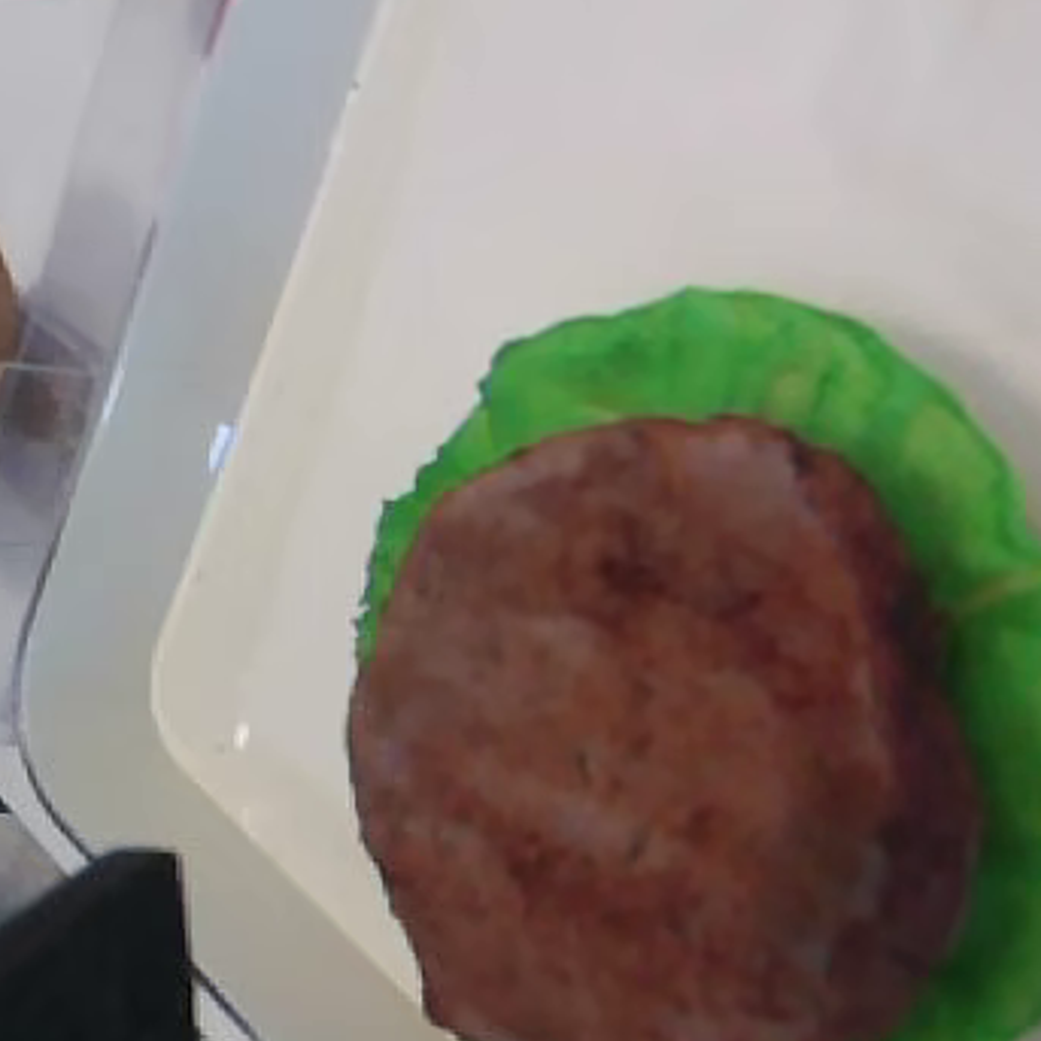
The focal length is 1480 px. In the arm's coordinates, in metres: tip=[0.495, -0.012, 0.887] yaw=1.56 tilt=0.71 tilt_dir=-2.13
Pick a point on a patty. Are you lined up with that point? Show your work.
Patty: pixel (669, 799)
Going straight down, the gripper lands at: (922, 852)
Offset right in the picture ≈ -0.027 m
Offset up in the picture ≈ 0.005 m
Picture right, in the arm's axes = (cos(yaw), sin(yaw)) = (cos(1.56), sin(1.56)) = (0.011, 1.000)
Picture up, in the arm's axes = (-sin(yaw), cos(yaw)) = (-1.000, 0.011)
Move = offset right × picture right + offset up × picture up = -0.027 × (0.011, 1.000) + 0.005 × (-1.000, 0.011) = (-0.005, -0.027) m
Goal = tip + move = (0.495, -0.012) + (-0.005, -0.027) = (0.490, -0.039) m
Distance to move = √((-0.005)² + (-0.027)²) = 0.027 m
Lined up (within 0.02 m)? 0.027 ≥ 0.02, so no
